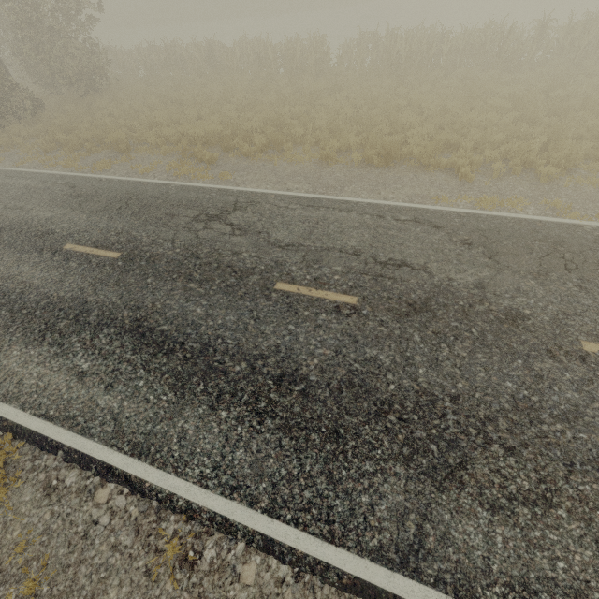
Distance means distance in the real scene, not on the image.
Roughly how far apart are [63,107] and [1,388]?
18.9 m

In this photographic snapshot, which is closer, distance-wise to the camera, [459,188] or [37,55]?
[459,188]

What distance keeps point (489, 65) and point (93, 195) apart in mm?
19159

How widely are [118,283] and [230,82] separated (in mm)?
15219

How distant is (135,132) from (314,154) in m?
9.80

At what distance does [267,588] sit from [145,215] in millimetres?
8429

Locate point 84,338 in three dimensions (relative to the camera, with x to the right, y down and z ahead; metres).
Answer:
(-4.05, 0.73, 5.65)

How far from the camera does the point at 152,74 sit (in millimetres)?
20828

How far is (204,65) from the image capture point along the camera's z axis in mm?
19531

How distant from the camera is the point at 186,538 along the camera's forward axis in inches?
145

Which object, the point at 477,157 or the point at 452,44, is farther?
the point at 452,44

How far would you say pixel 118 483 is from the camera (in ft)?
13.6

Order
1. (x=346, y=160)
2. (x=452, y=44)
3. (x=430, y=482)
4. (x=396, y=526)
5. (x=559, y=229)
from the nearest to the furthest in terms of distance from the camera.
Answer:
(x=396, y=526) → (x=430, y=482) → (x=559, y=229) → (x=346, y=160) → (x=452, y=44)

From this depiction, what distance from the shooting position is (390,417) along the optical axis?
418 cm

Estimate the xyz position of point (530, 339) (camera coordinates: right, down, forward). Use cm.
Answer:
(364, 63, 473)

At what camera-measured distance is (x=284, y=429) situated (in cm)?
424

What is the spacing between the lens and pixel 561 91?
11.4 metres

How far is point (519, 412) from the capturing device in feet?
13.3

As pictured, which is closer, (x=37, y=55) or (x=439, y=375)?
(x=439, y=375)

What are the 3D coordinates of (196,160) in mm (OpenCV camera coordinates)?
(-3796, -5101, 10992)

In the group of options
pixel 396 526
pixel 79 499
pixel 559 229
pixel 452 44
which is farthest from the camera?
pixel 452 44

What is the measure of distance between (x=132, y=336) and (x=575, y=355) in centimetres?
731

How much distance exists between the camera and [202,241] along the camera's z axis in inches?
285
